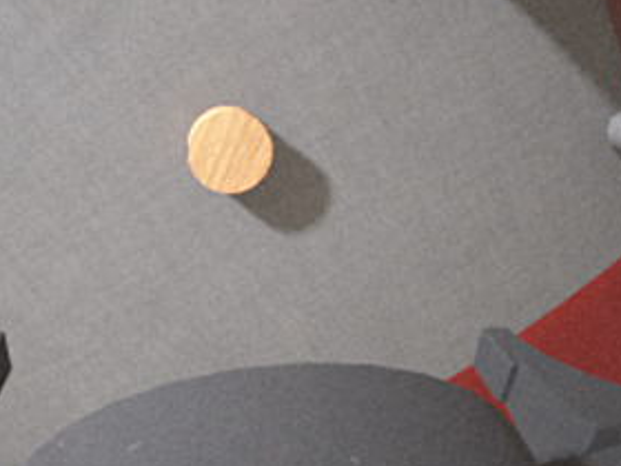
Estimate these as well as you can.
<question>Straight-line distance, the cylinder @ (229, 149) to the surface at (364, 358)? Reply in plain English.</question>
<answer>That's roughly 193mm.</answer>
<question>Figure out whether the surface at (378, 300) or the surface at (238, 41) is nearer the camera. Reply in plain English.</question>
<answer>The surface at (238, 41) is nearer the lens.</answer>
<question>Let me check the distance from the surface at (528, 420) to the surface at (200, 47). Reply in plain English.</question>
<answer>Estimated: 270mm.</answer>
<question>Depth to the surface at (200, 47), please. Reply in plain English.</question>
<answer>Roughly 299mm from the viewpoint.</answer>
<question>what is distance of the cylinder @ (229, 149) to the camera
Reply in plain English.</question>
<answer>303mm.</answer>
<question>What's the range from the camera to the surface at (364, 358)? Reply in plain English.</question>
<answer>Somewhere near 399mm.</answer>
